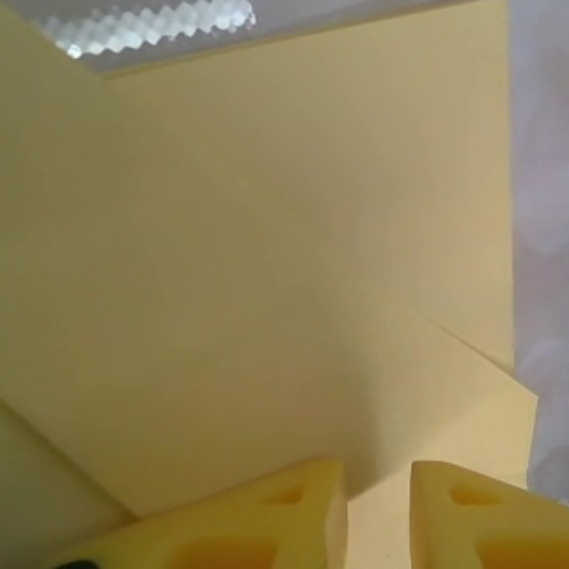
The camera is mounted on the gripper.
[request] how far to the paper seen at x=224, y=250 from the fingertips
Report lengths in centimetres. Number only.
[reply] 4.2
